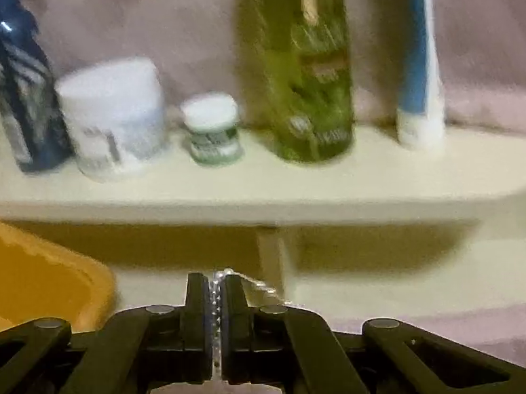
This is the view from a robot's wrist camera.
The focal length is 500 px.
Relative to the white jar at pixel [113, 104], is steering to the left a move away from or toward it? -> toward
Would pushing the blue bottle at pixel [22, 80] to the right, as seen from the camera, move it toward the white jar at pixel [113, 104]? -> yes
